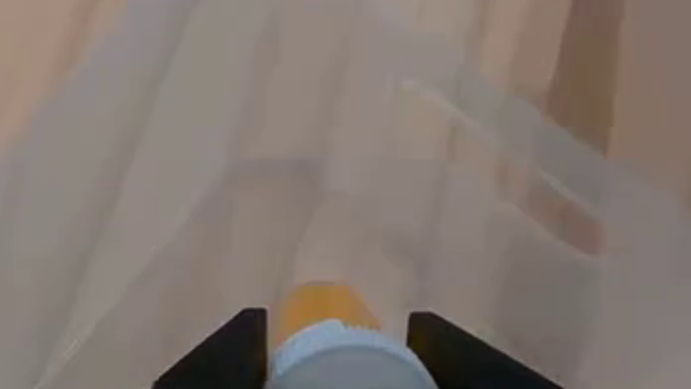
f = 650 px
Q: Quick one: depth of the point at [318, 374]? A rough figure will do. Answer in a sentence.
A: The depth of the point at [318, 374] is 8 centimetres.
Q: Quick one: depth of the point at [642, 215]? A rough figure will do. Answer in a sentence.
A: The depth of the point at [642, 215] is 19 centimetres.
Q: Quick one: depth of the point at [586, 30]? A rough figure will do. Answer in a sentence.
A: The depth of the point at [586, 30] is 21 centimetres.
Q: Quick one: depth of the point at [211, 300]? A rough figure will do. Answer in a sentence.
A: The depth of the point at [211, 300] is 17 centimetres.
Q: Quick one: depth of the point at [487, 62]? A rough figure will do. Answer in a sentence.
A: The depth of the point at [487, 62] is 20 centimetres.
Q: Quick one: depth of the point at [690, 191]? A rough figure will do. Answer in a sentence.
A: The depth of the point at [690, 191] is 20 centimetres.
